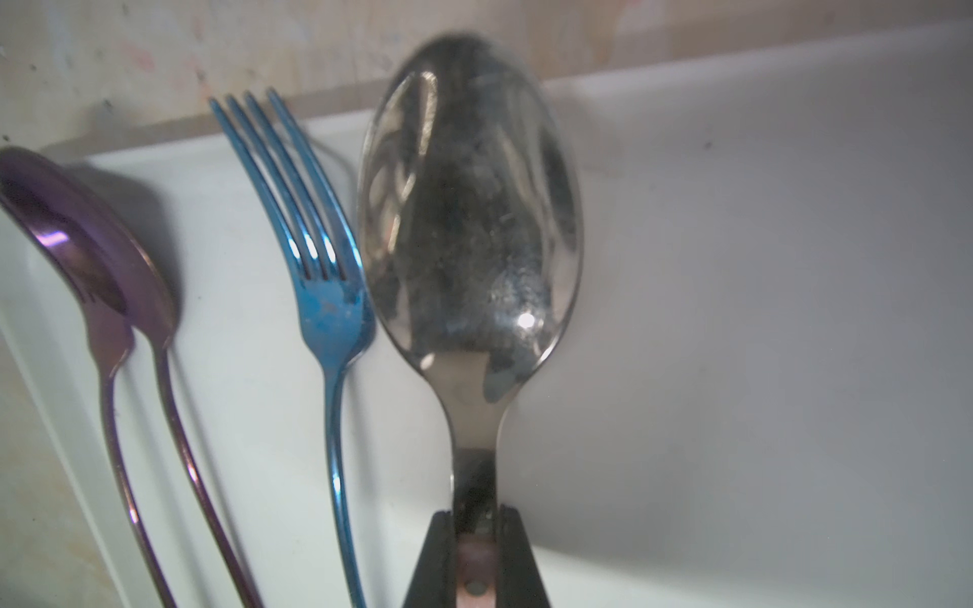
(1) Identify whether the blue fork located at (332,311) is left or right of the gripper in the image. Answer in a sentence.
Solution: Measured against the claw, the blue fork located at (332,311) lies left.
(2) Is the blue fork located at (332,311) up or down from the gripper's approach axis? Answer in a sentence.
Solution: To aim directly at the blue fork located at (332,311), the end effector must shift, in its own frame, up.
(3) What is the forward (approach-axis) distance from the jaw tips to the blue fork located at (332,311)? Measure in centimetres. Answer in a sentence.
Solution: Counting only the direction the gripper points, the blue fork located at (332,311) is ahead of the jaw tips by 1.6 centimetres.
